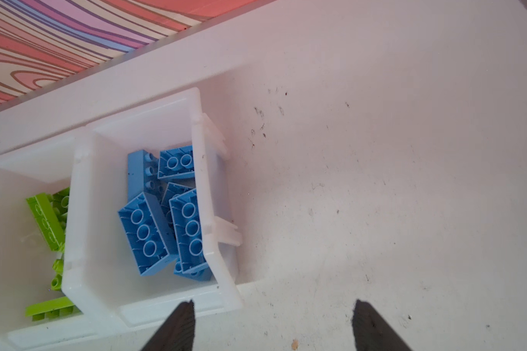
How far is the studs-up lime brick @ [53, 309] from the end effector fingertips?
1: 12.5 cm
2: 18.4 cm
3: 27.1 cm

3

How far past the fingertips, in the pointing direction, is the blue brick @ [150, 237]?
1: 22.5 cm
2: 75.2 cm
3: 12.3 cm
4: 41.1 cm

3

So is the blue brick @ [150, 237] left of the fingers, or right of them?
1: right
2: left

2

